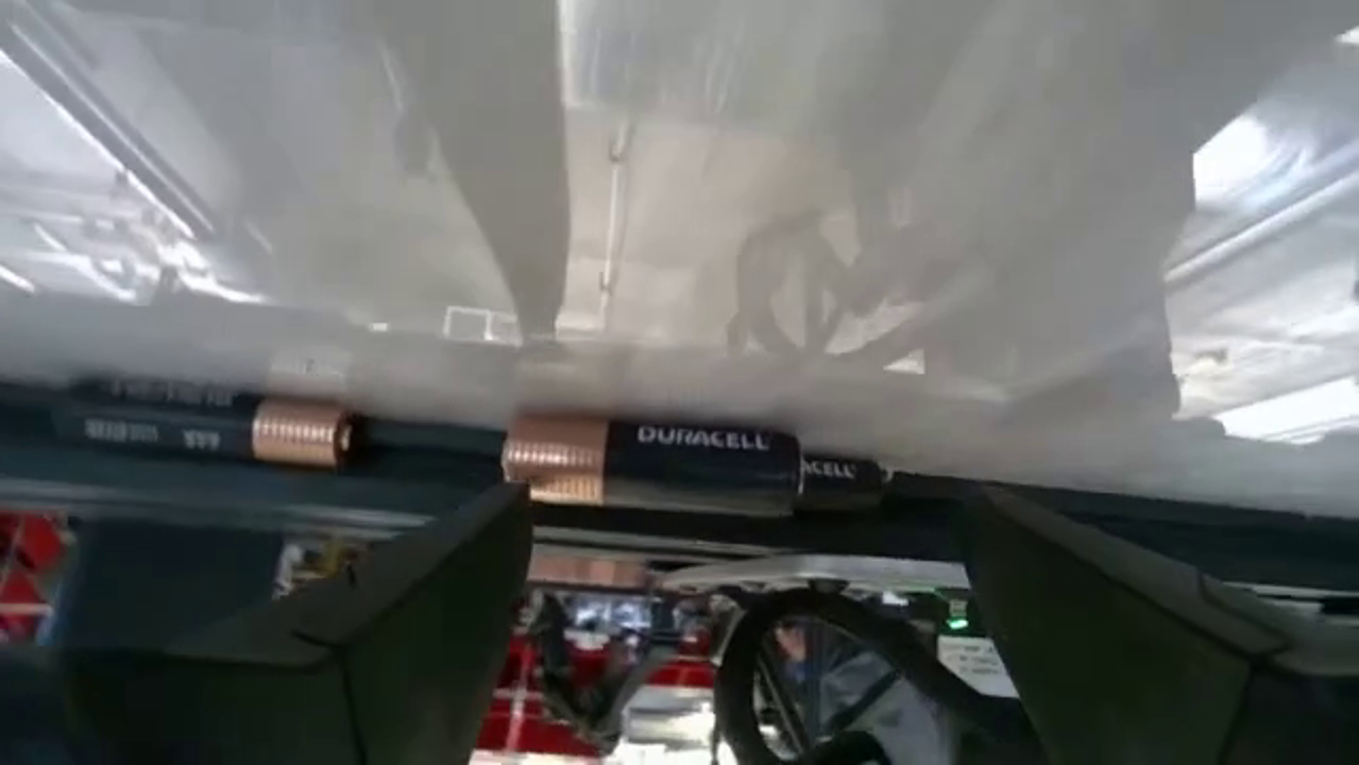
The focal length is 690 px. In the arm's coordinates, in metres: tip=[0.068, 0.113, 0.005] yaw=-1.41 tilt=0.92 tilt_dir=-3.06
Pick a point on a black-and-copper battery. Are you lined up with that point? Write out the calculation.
Black-and-copper battery: at (629, 464)
Where the gripper would land if it went straight down: (757, 409)
Error right in the image ≈ -0.020 m
Error up in the image ≈ -0.006 m
Image right, in the arm's axes = (cos(yaw), sin(yaw)) = (cos(-1.41), sin(-1.41)) = (0.160, -0.987)
Image up, in the arm's axes = (-sin(yaw), cos(yaw)) = (0.987, 0.160)
Move = error right · image right + error up · image up = -0.020 · (0.160, -0.987) + (-0.006) · (0.987, 0.160) = (-0.009, 0.019) m
Goal = tip + move = (0.068, 0.113) + (-0.009, 0.019) = (0.059, 0.132) m
Length of the move = √((-0.009)² + 0.019²) = 0.021 m
Lined up (within 0.02 m)? 0.021 ≥ 0.02, so no
